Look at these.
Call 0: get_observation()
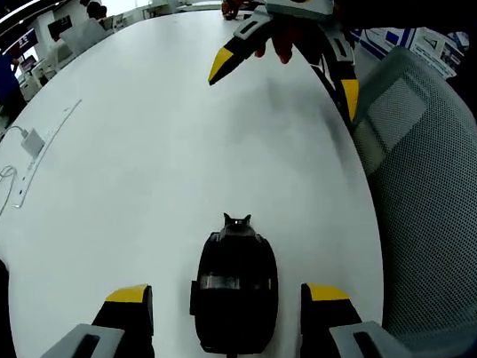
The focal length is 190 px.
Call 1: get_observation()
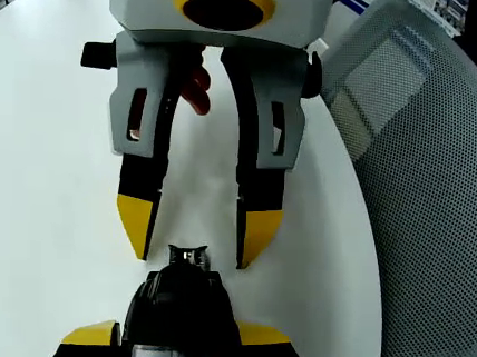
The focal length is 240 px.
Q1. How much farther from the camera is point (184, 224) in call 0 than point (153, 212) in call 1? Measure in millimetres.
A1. 55 millimeters

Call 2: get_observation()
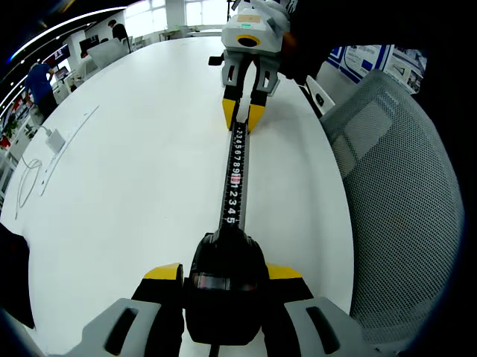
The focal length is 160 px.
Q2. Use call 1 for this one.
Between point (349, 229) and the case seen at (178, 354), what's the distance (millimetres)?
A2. 183 millimeters

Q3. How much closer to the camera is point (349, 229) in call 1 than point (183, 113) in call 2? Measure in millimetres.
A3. 64 millimeters

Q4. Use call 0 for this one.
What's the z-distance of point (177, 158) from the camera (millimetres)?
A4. 227 millimeters

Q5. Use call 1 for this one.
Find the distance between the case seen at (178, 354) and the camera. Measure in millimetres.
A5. 58 millimeters

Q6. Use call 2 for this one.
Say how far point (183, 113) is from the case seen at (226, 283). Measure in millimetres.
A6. 280 millimeters

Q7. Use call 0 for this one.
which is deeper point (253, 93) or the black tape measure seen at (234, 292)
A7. Point (253, 93)

